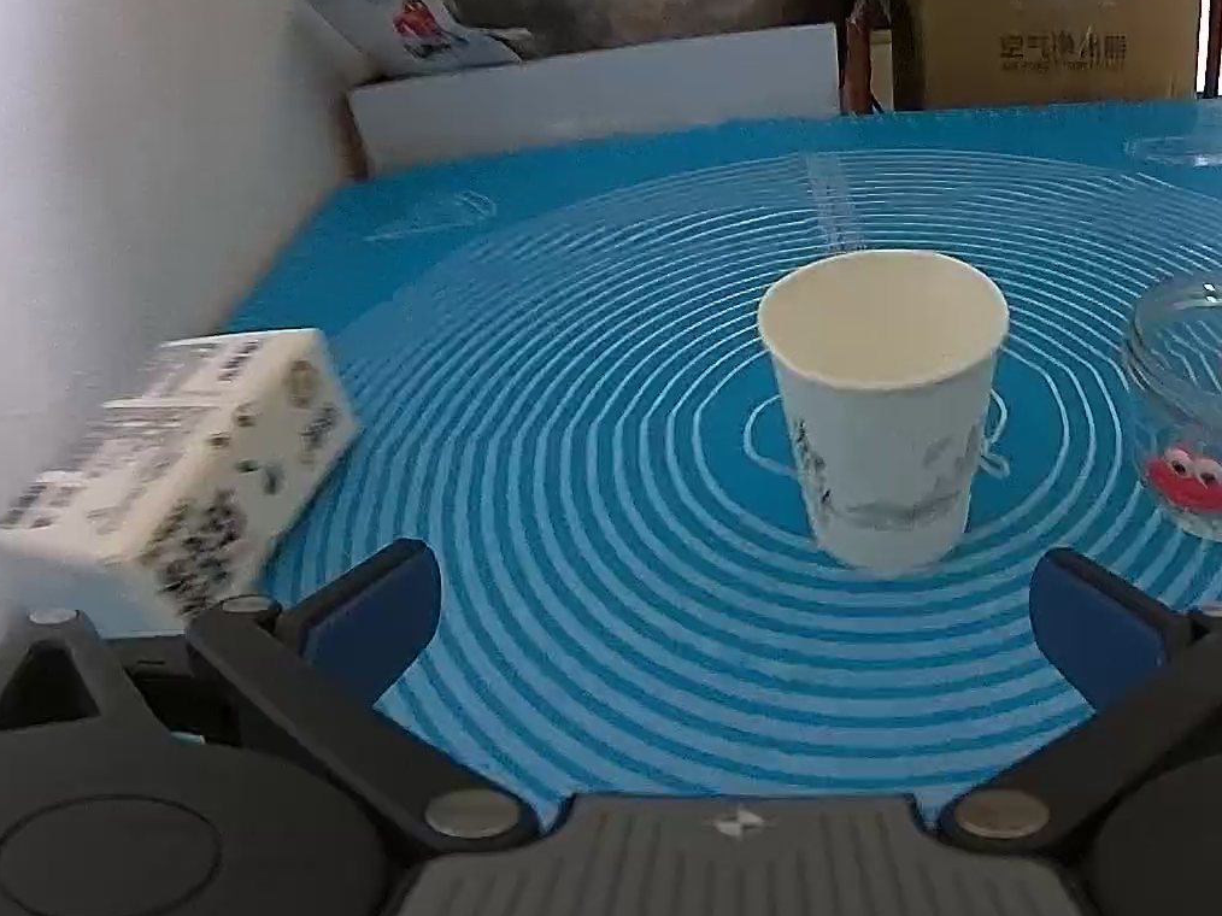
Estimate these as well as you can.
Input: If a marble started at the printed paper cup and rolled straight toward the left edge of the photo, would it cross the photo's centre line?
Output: Yes.
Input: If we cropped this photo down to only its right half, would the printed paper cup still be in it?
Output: Yes.
